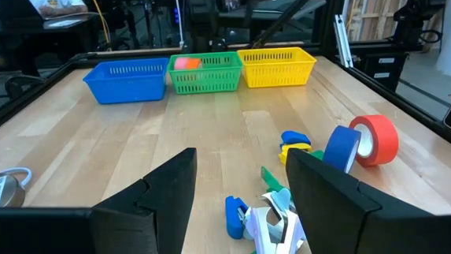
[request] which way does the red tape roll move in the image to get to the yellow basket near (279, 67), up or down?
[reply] up
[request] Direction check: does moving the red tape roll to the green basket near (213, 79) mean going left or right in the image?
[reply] left
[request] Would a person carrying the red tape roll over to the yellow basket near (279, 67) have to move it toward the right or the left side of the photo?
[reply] left
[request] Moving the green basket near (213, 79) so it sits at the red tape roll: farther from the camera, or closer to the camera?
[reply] closer
